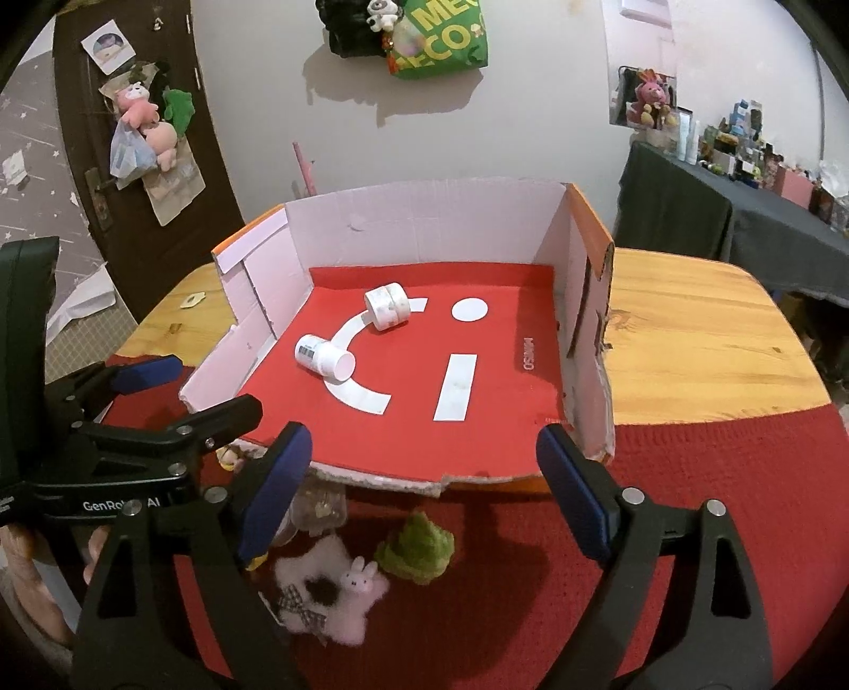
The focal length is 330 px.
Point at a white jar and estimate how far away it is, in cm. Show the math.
Position in the image: (388, 307)
Opposite edges: (381, 286), (396, 326)
Apparent span = √((396 - 381)² + (326 - 286)²) = 43 px
True span ≈ 3.6 cm
Distance from the camera = focal length · true span / apparent span = 330 · 3.6 / 43 = 27.6 cm
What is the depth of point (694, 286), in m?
0.29
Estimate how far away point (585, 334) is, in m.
0.20
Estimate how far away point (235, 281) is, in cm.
25.1
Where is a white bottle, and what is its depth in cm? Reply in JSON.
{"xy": [324, 359], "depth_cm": 23.7}
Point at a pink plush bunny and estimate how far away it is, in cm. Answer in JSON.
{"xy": [340, 589], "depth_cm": 12.7}
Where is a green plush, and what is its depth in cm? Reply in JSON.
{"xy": [417, 547], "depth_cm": 13.2}
